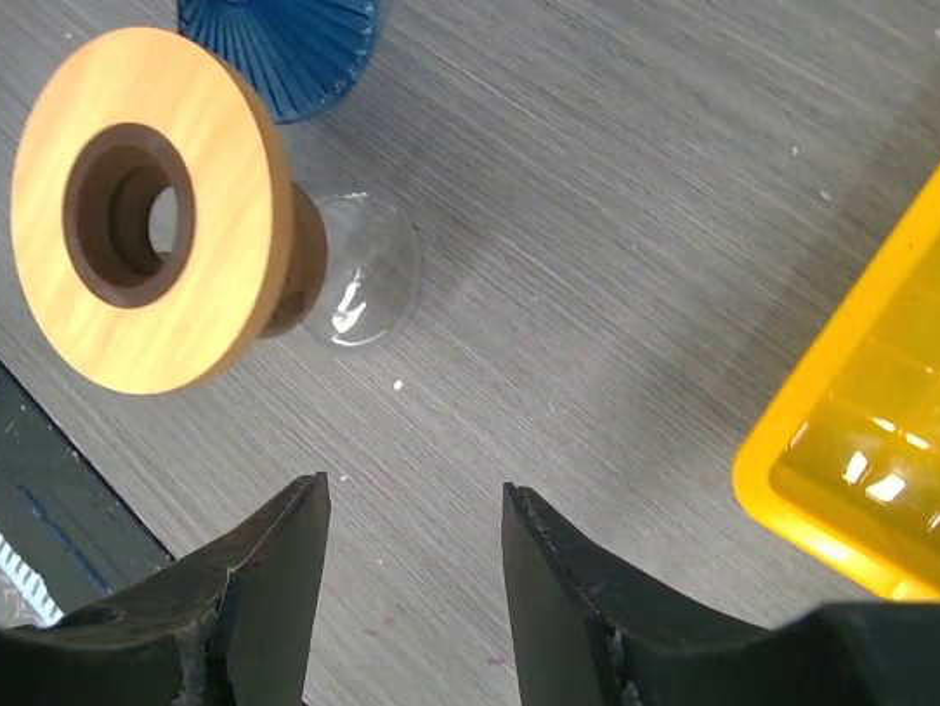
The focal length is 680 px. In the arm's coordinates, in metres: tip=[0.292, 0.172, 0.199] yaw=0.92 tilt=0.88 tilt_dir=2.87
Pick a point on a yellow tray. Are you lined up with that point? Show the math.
Yellow tray: pixel (855, 467)
Going straight down, the gripper lands at: (580, 427)
Gap right in the image ~ 0.111 m
Gap up in the image ~ -0.011 m
Image right, in the arm's axes = (cos(yaw), sin(yaw)) = (cos(0.92), sin(0.92)) = (0.606, 0.796)
Image up, in the arm's axes = (-sin(yaw), cos(yaw)) = (-0.796, 0.606)
Move = gap right * image right + gap up * image up = 0.111 * (0.606, 0.796) + (-0.011) * (-0.796, 0.606) = (0.076, 0.082) m
Target = tip + move = (0.292, 0.172) + (0.076, 0.082) = (0.368, 0.254) m
Length of the move = sqrt(0.076**2 + 0.082**2) = 0.112 m
Lined up (within 0.02 m)? 0.112 >= 0.02, so no
